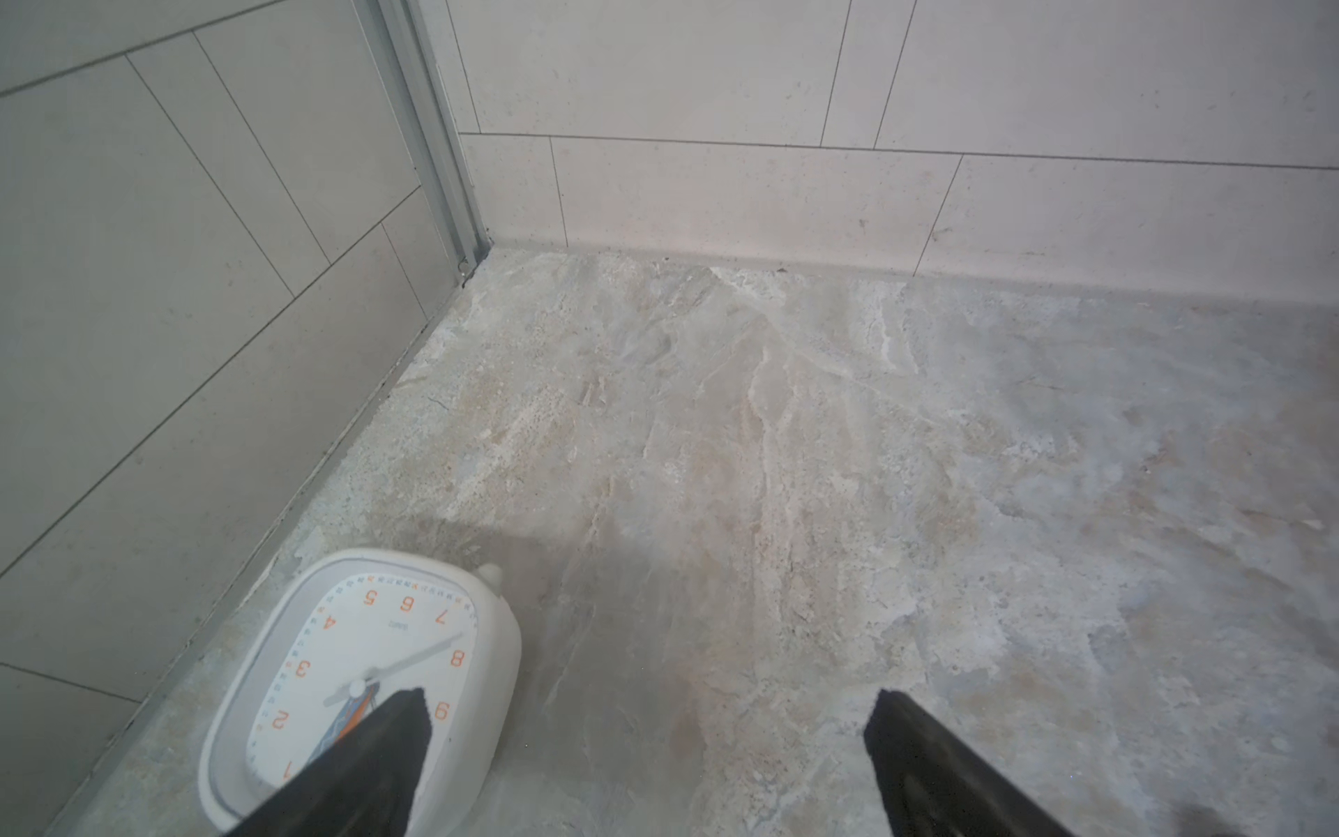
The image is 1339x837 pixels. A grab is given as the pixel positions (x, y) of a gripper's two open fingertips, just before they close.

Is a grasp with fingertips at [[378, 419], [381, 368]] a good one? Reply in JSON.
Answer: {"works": false, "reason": "finger_hits_object"}

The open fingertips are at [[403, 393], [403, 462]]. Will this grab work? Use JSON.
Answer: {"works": false, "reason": "slips"}

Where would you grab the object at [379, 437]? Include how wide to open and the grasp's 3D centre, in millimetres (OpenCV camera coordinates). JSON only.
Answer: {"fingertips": [[331, 446], [406, 427]], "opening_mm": 44, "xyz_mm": [-172, -4, 289]}

